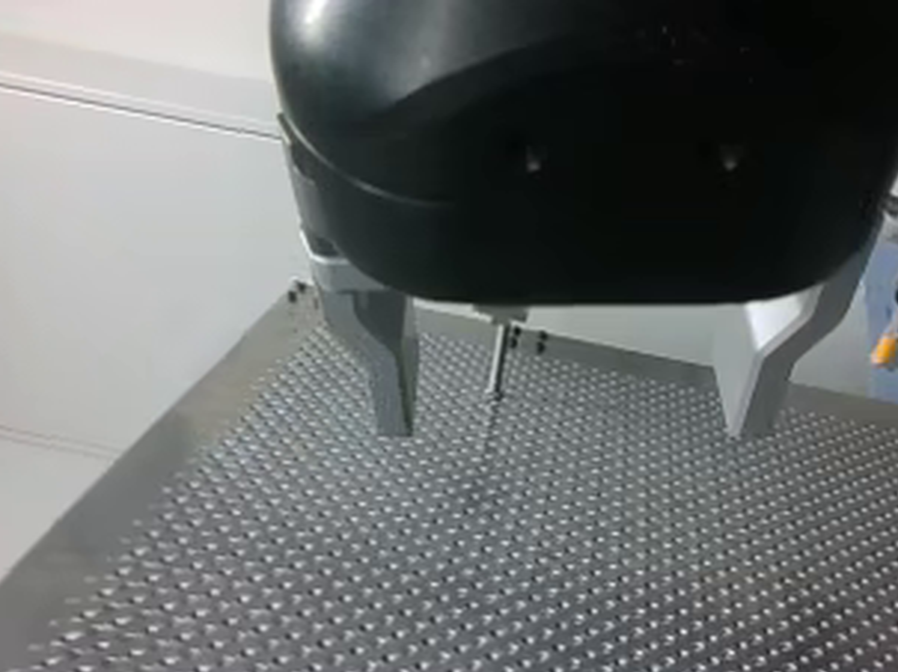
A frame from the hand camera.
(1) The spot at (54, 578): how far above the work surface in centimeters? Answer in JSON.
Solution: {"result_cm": 0.0}
